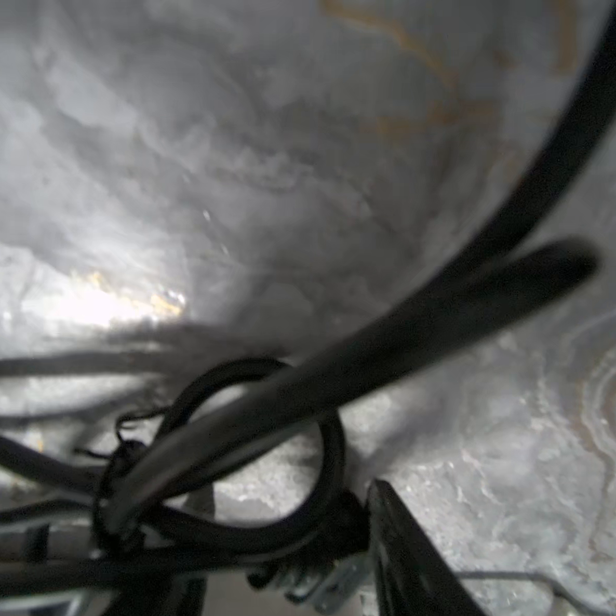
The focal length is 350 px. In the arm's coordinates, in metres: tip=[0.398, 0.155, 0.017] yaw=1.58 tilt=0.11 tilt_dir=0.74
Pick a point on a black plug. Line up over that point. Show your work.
Black plug: at (312, 572)
Spot straight below the gripper: (294, 476)
Gap right in the picture ~ 0.003 m
Gap up in the picture ~ -0.010 m
Picture right, in the arm's axes = (cos(yaw), sin(yaw)) = (cos(1.58), sin(1.58)) = (-0.009, 1.000)
Picture up, in the arm's axes = (-sin(yaw), cos(yaw)) = (-1.000, -0.009)
Move = gap right * picture right + gap up * picture up = 0.003 * (-0.009, 1.000) + (-0.010) * (-1.000, -0.009) = (0.010, 0.003) m
New position = tip + move = (0.398, 0.155) + (0.010, 0.003) = (0.408, 0.158) m
Length of the move = sqrt(0.010**2 + 0.003**2) = 0.010 m
Lined up before moving (within 0.02 m)? 0.010 < 0.02, so yes
